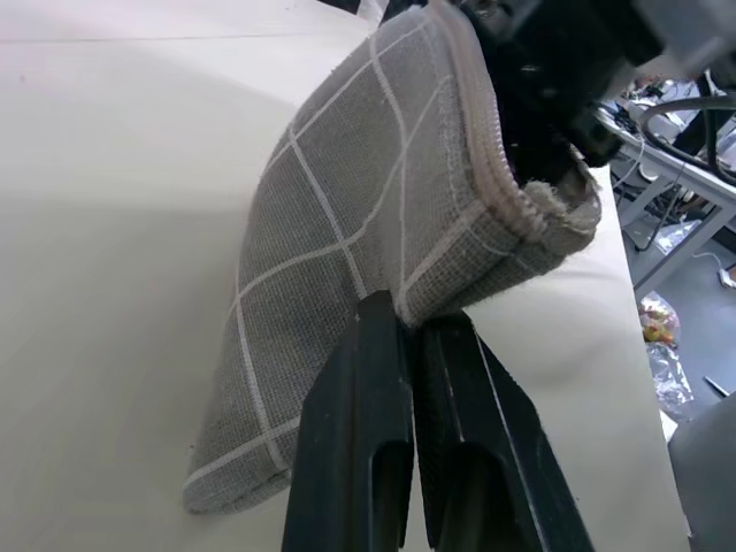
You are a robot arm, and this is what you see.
Question: Find the grey fabric and give the pixel.
Answer: <346, 263>

Question: Pixel <444, 265> is how far from the camera? No need to be exact. Answer in a sentence.
Answer: The z-distance from the camera to pixel <444, 265> is 7 cm.

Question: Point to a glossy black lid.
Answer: I can't find the glossy black lid in this picture.

Question: Tell me if pixel <286, 255> is beyond 10 cm from the camera. (Y/N)
Answer: Y

